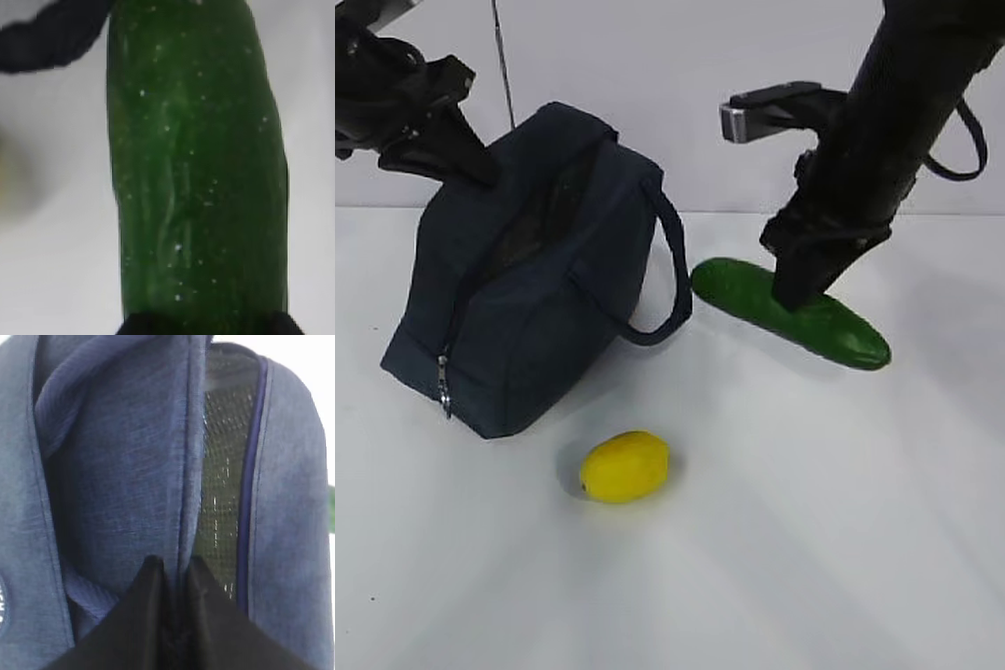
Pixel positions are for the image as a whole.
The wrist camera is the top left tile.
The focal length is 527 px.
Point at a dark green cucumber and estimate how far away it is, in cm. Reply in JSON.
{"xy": [193, 162], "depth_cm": 11.0}
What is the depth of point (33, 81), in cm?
24.9
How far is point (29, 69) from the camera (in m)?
0.25
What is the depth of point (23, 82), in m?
0.25
